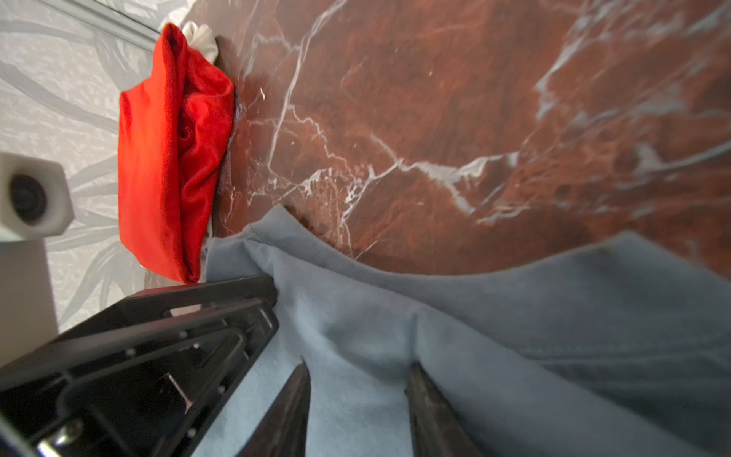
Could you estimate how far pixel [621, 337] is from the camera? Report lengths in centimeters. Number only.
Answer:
6.2
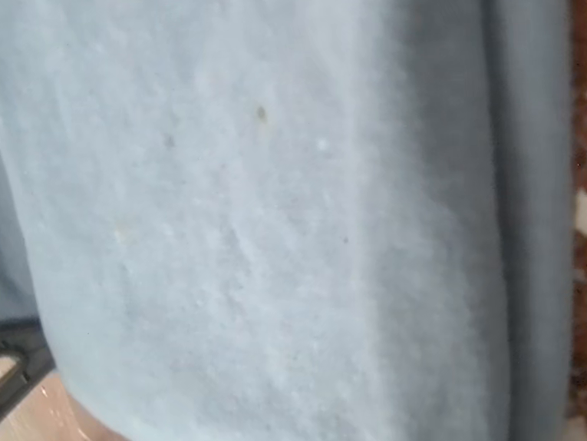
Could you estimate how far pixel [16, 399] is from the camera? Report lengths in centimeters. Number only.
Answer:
24.4
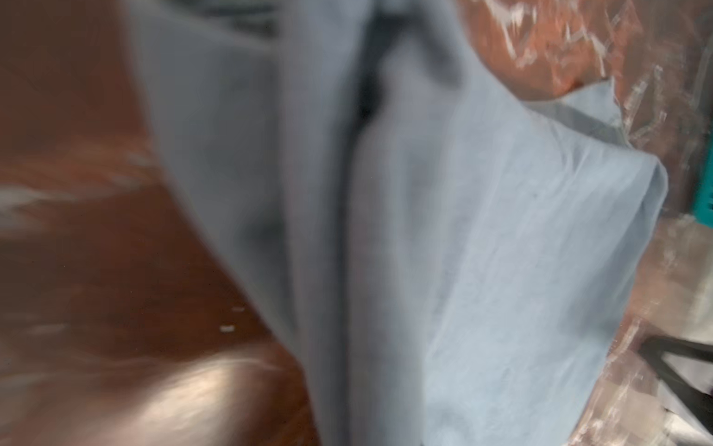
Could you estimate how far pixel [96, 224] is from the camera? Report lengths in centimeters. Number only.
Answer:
8.1
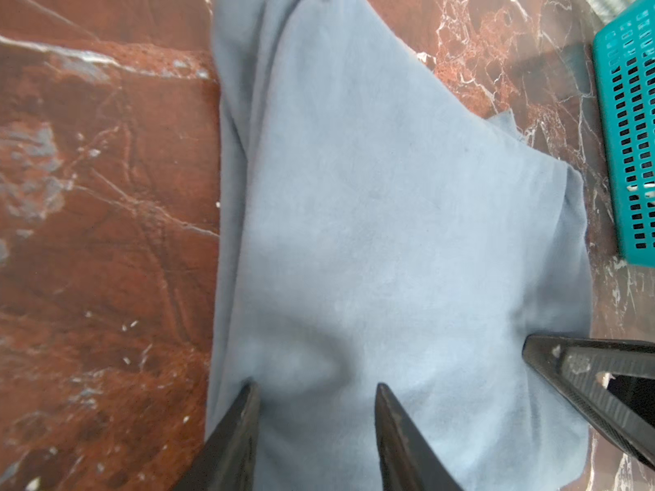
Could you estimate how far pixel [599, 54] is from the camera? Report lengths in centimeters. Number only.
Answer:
36.3
